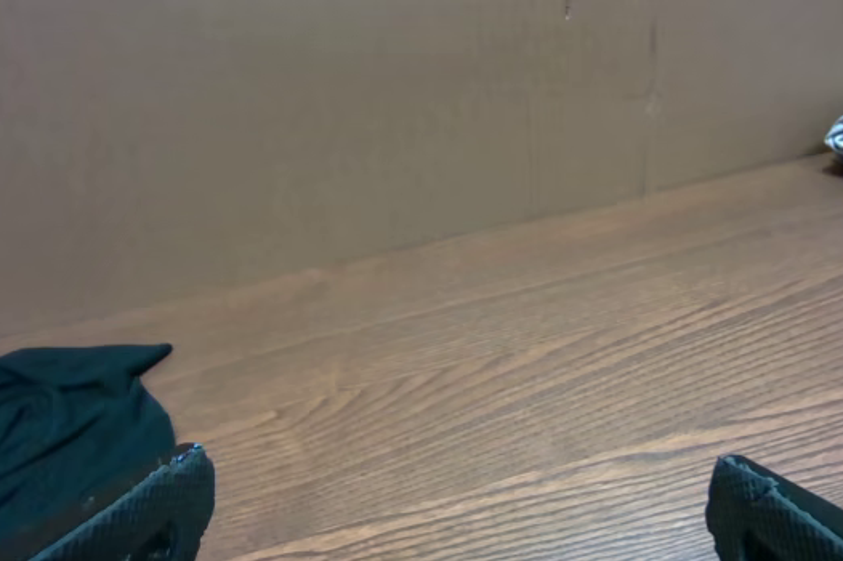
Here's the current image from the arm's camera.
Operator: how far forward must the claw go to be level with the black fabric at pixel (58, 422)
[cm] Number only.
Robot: 24.4
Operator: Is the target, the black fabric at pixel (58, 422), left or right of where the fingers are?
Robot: left
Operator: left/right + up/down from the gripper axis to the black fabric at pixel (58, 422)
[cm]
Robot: 31.7 to the left, 19.8 down
